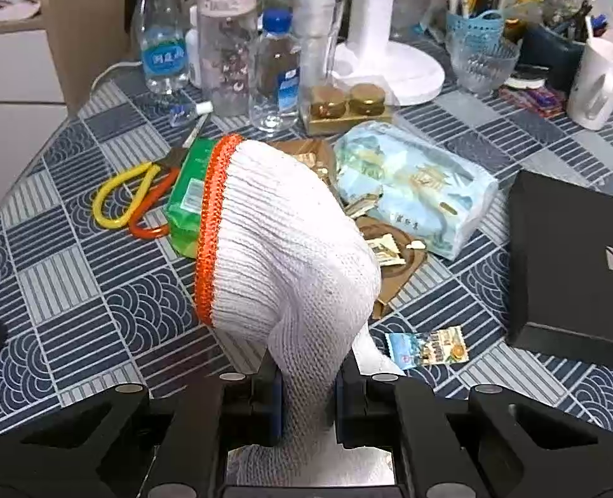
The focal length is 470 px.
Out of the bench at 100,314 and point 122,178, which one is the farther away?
Point 122,178 is further.
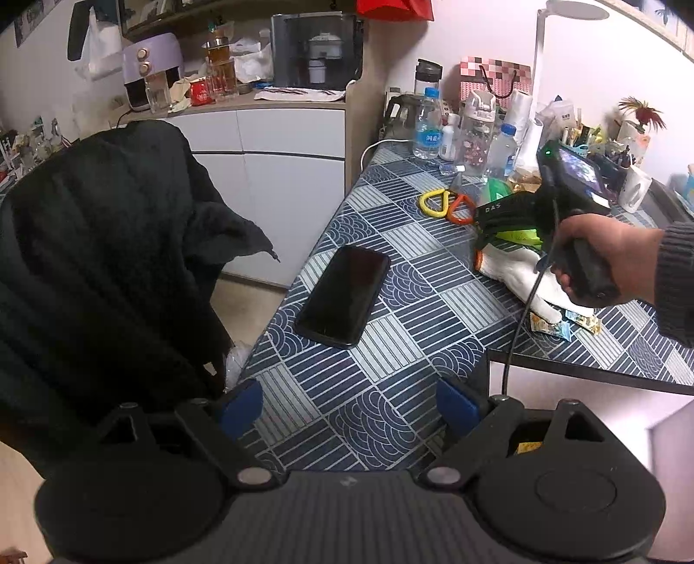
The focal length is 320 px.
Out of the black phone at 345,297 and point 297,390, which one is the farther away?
The black phone at 345,297 is further.
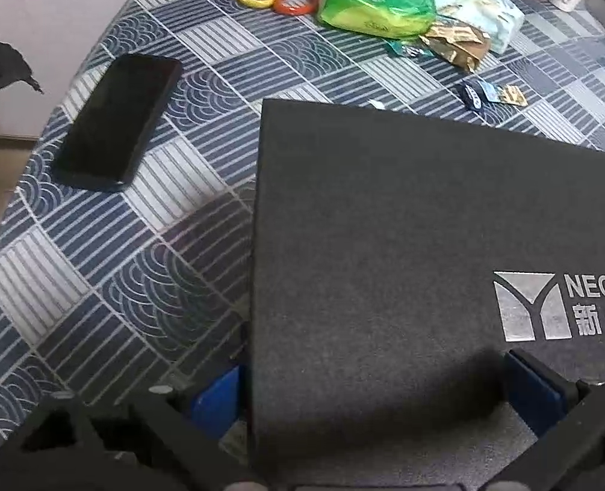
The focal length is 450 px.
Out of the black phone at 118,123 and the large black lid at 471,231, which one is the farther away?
The black phone is further.
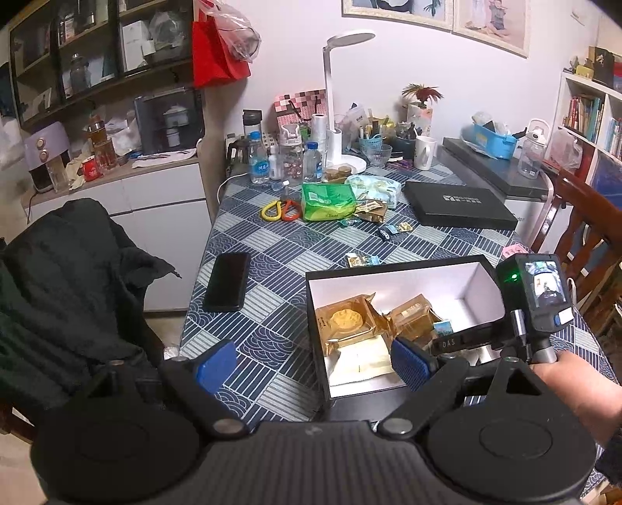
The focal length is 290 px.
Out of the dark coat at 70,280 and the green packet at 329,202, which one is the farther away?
The green packet is further.
